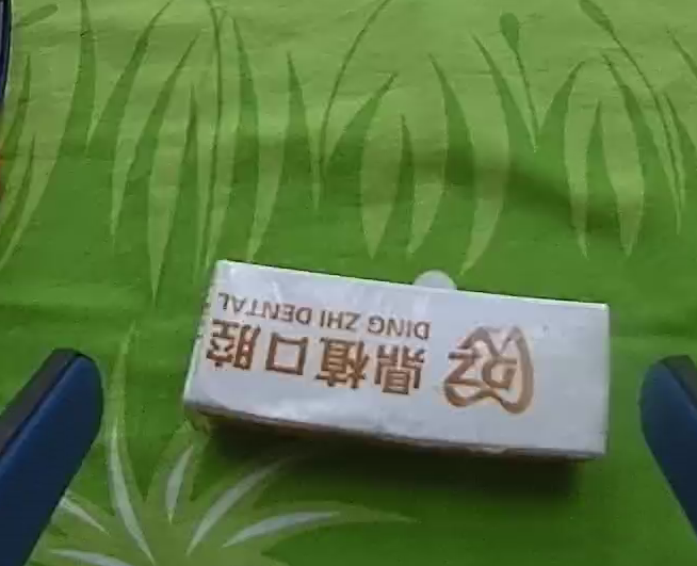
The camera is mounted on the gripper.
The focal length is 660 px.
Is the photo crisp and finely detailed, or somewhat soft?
The photo is somewhat soft, with little fine detail.
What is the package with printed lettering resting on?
It is resting on a green cloth with a grass and leaf pattern.
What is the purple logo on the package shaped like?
The logo is orange-brown, not purple; it's tooth-shaped.
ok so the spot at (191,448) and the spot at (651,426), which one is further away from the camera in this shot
spot at (191,448)
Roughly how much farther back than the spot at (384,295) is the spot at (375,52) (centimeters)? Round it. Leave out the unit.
4
